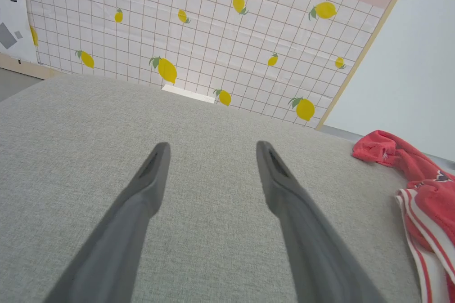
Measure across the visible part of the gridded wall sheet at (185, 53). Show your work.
Actual span ≈ 126.4 cm
Endpoints: (38, 53), (360, 53)
Apparent span = 360 - 38 = 322 px
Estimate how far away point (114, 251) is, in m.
0.059
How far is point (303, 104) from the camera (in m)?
0.888
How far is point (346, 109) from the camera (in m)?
1.075
